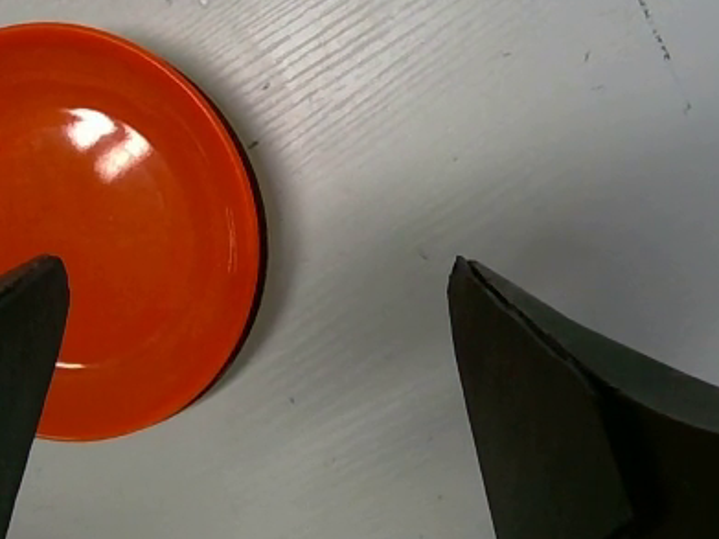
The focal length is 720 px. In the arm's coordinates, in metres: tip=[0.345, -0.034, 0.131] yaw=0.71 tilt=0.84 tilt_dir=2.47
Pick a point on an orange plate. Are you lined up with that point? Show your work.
Orange plate: at (48, 138)
Spot straight below the gripper: (337, 219)
Offset right in the picture ≈ -0.106 m
Offset up in the picture ≈ 0.029 m
Picture right, in the arm's axes = (cos(yaw), sin(yaw)) = (cos(0.71), sin(0.71)) = (0.758, 0.652)
Picture up, in the arm's axes = (-sin(yaw), cos(yaw)) = (-0.652, 0.758)
Move = offset right * picture right + offset up * picture up = -0.106 * (0.758, 0.652) + 0.029 * (-0.652, 0.758) = (-0.099, -0.047) m
New position = tip + move = (0.345, -0.034) + (-0.099, -0.047) = (0.246, -0.081) m
Length of the move = sqrt((-0.099)^2 + (-0.047)^2) = 0.110 m
Lined up (within 0.02 m)? 0.110 >= 0.02, so no
